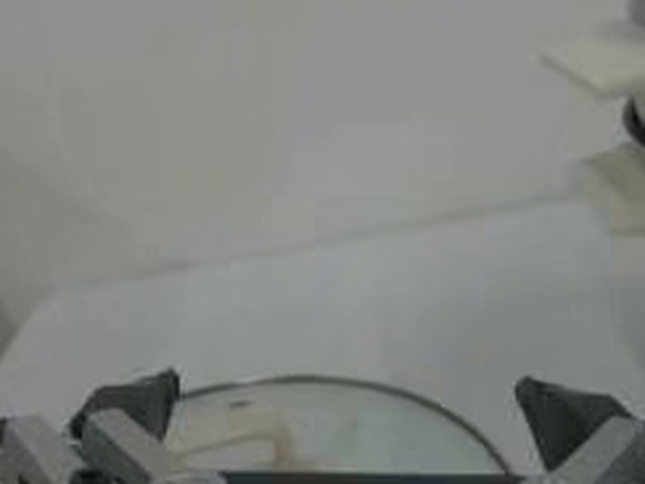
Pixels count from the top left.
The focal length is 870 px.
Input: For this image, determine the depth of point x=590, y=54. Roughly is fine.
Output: 358 millimetres
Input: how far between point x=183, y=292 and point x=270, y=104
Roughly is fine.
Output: 160 millimetres
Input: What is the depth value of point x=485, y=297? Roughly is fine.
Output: 588 millimetres
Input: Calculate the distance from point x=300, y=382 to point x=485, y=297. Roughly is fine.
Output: 145 millimetres
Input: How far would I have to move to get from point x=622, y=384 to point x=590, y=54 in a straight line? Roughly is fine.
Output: 200 millimetres
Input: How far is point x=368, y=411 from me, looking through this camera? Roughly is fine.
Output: 487 millimetres
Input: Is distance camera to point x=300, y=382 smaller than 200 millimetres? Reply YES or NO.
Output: NO
